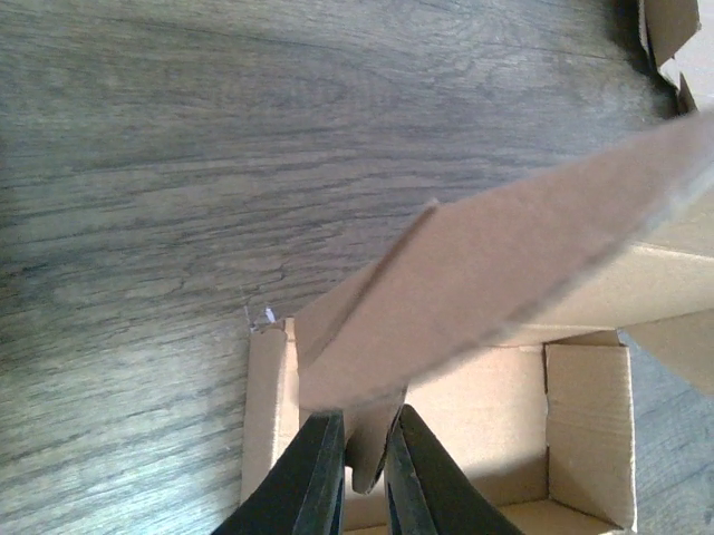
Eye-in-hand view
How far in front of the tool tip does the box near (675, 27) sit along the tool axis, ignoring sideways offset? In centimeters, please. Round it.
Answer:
approximately 31 centimeters
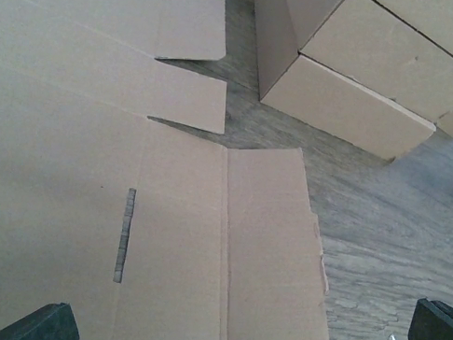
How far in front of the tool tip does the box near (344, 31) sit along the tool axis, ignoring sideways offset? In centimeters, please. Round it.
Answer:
approximately 23 centimeters
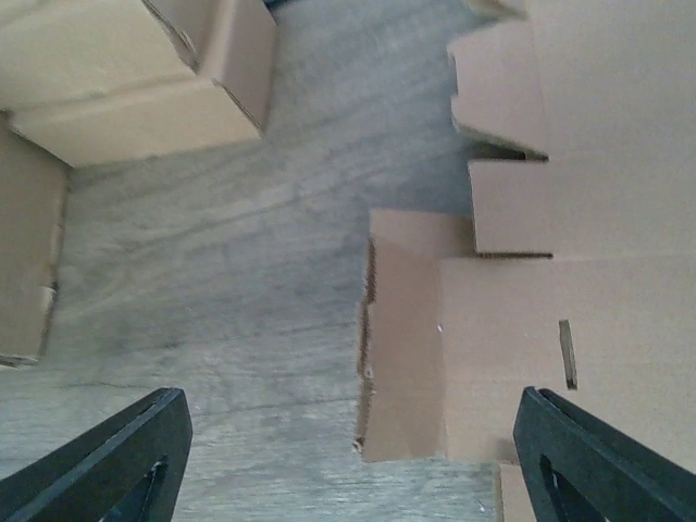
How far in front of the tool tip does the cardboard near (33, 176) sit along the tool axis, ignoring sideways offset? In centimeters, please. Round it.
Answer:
approximately 24 centimeters
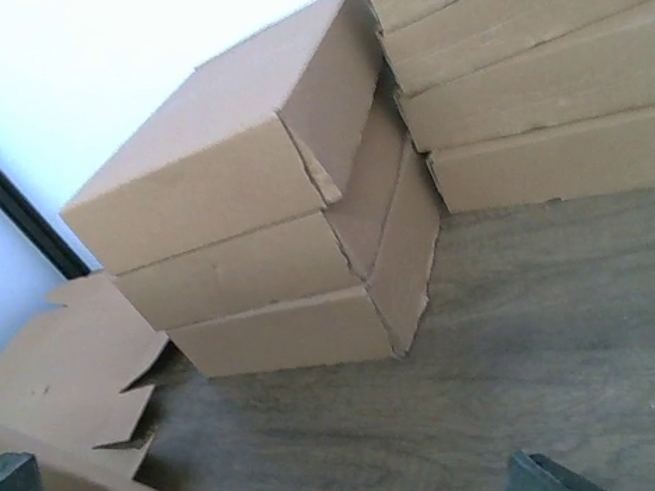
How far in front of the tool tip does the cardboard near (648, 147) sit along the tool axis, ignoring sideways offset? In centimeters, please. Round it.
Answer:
approximately 29 centimeters
